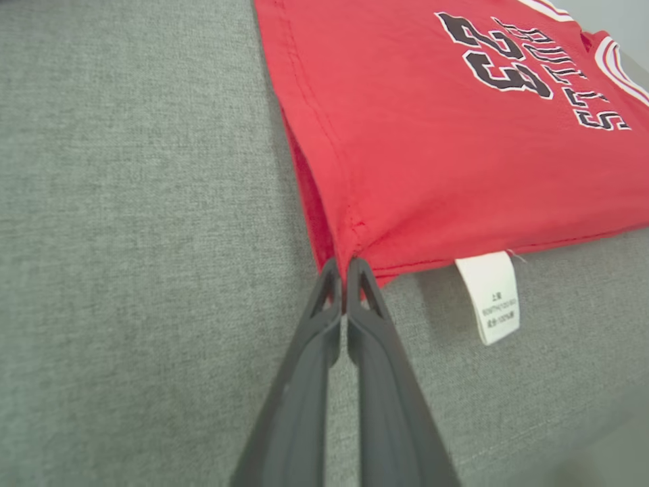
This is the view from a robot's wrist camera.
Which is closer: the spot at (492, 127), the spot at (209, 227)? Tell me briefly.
Looks like the spot at (209, 227).
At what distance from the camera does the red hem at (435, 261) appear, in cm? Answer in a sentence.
I'd say 13.2 cm.
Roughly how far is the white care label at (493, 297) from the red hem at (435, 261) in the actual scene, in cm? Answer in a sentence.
It's about 2.6 cm.
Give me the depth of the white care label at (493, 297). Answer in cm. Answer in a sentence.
The camera is 11.9 cm from the white care label at (493, 297).
